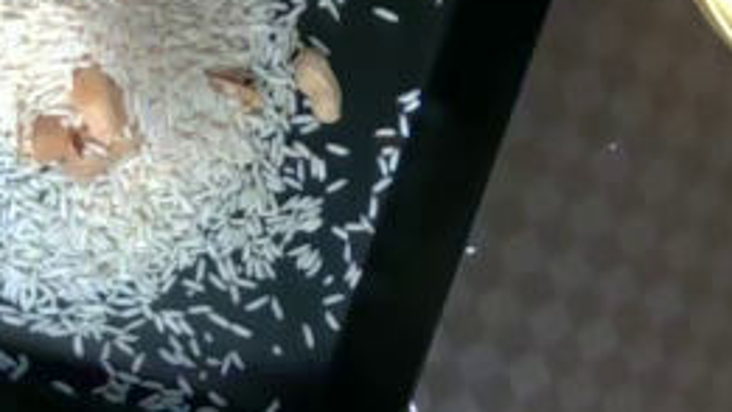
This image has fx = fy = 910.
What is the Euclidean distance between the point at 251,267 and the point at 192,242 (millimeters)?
That's roughly 18 mm.
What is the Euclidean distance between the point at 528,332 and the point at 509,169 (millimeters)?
That's roughly 51 mm.
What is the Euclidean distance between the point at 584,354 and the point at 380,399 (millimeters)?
That's roughly 75 mm.
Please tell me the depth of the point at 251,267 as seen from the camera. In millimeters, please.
I'd say 256 mm.
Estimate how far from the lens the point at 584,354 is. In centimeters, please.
About 28.8 cm.
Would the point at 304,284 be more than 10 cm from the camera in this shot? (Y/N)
Y
